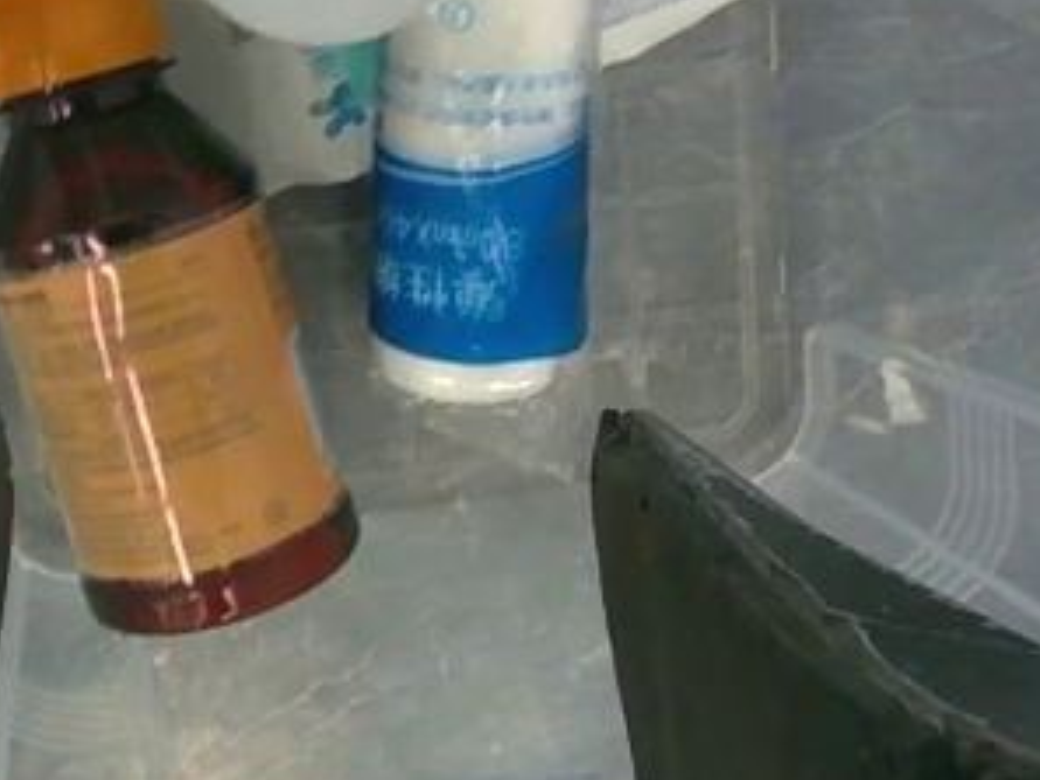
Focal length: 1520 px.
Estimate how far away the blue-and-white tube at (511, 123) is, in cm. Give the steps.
Actual size ~ 3.1 cm
Endpoints: (378, 118), (588, 126)
Size in the image = sqrt((588 - 378)**2 + (126 - 118)**2) = 210 px
Depth = focal length * actual size / size in the image = 1520 * 3.1 / 210 = 22.4 cm
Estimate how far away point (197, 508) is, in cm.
21.7
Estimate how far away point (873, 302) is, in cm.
28.2
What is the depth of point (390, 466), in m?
0.272
